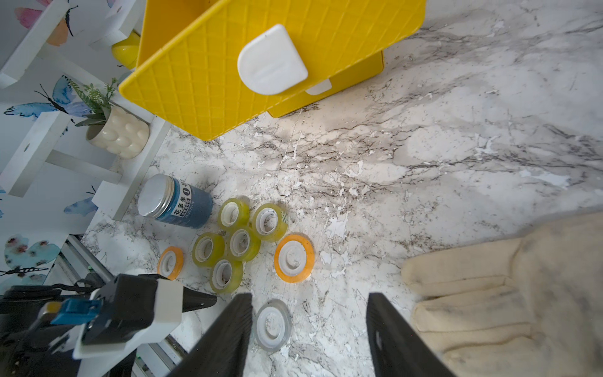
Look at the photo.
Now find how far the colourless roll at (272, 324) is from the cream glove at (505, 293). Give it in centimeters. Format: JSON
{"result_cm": 23.2}

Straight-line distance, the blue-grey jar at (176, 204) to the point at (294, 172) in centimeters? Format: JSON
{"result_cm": 17.9}

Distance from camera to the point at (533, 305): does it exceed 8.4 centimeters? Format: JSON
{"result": true}

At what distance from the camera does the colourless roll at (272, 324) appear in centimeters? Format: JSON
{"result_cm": 25.5}

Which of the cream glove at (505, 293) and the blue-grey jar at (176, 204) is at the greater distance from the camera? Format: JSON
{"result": "blue-grey jar"}

